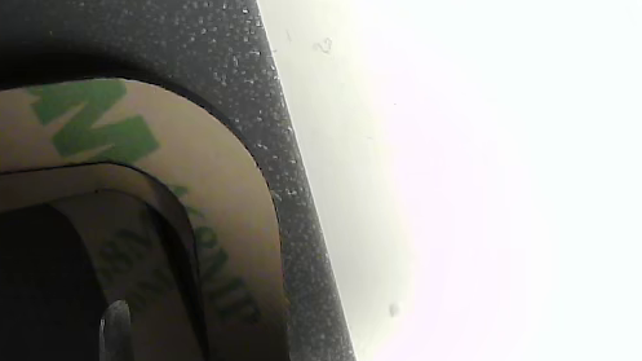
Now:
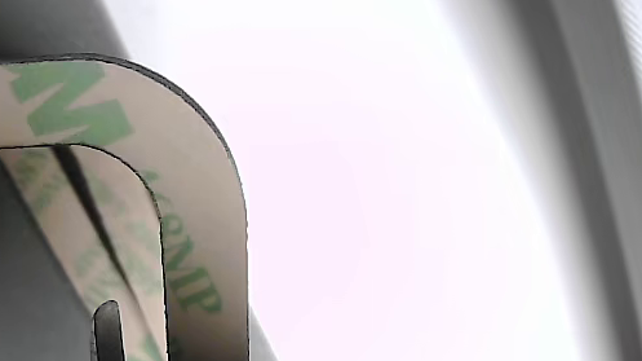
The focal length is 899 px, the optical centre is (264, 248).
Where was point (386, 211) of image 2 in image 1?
out of view
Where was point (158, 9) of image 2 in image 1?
[351, 50]
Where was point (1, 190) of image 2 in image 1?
[70, 274]
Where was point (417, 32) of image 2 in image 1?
out of view
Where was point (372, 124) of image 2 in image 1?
[588, 256]
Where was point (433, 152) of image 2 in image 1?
out of view
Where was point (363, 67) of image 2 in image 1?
[596, 181]
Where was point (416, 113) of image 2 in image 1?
[640, 248]
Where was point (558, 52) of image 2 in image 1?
out of view
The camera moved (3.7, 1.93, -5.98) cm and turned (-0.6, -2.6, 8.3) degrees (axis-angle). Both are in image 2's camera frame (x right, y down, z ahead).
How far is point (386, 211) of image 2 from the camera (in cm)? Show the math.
In image 1: out of view, so can't triangulate
Estimated depth: about 20.9 cm
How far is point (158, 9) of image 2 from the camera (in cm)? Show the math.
In image 1: (351, 50)
Lens distortion: too large to triangulate
Estimated depth: about 18.6 cm
